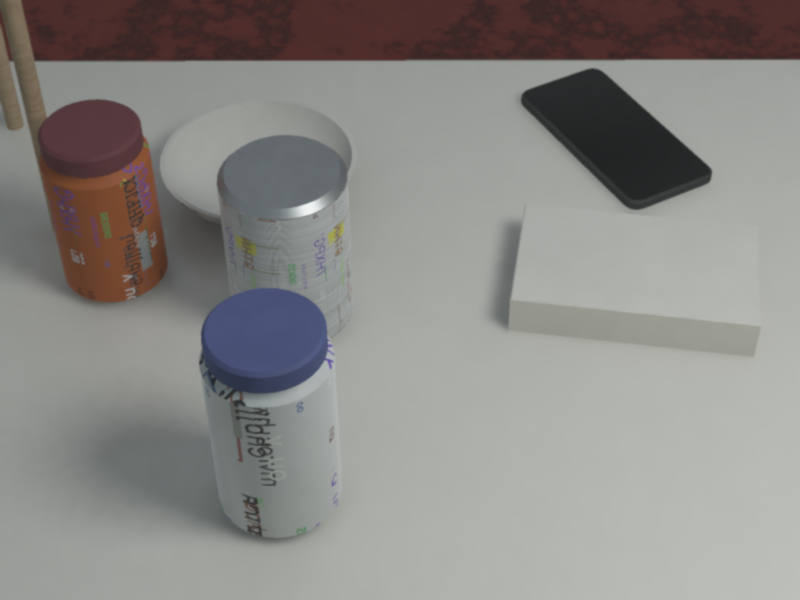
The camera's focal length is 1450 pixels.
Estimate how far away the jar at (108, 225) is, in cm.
88.1
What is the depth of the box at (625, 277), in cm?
86.4
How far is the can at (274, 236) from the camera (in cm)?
82.4
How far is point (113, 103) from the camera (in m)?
0.854
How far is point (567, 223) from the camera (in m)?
0.907
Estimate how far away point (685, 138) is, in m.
1.011
